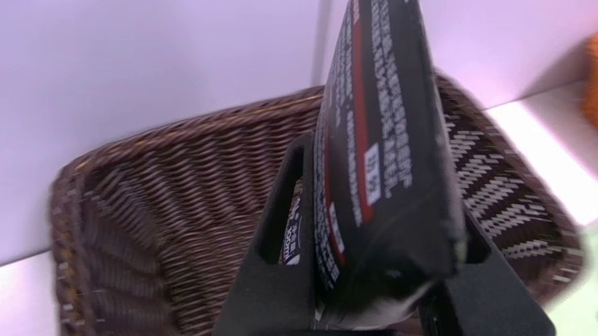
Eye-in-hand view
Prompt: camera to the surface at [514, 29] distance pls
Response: I'd say 336 mm.

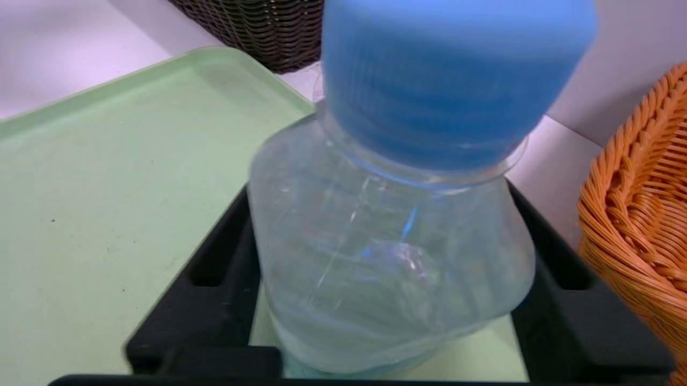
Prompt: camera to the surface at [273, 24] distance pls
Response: I'd say 263 mm.

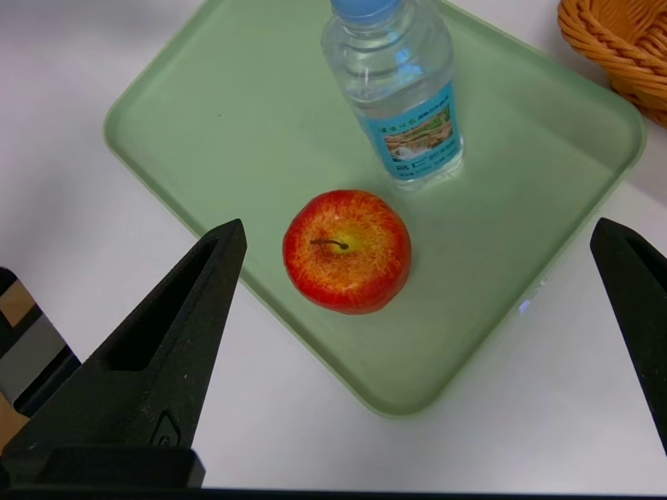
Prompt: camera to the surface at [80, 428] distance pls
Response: I'd say 66 mm.

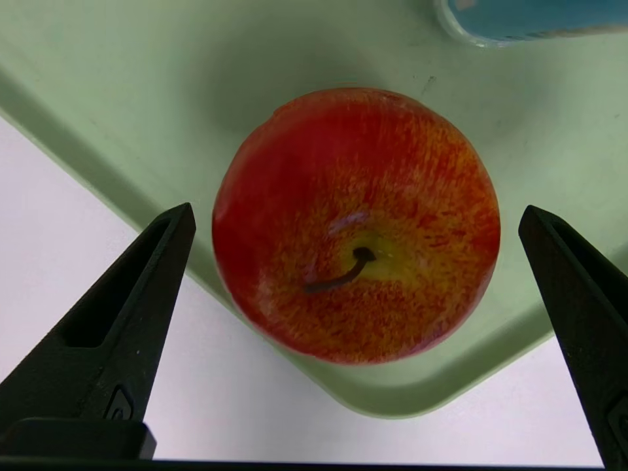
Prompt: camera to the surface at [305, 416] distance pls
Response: I'd say 211 mm.

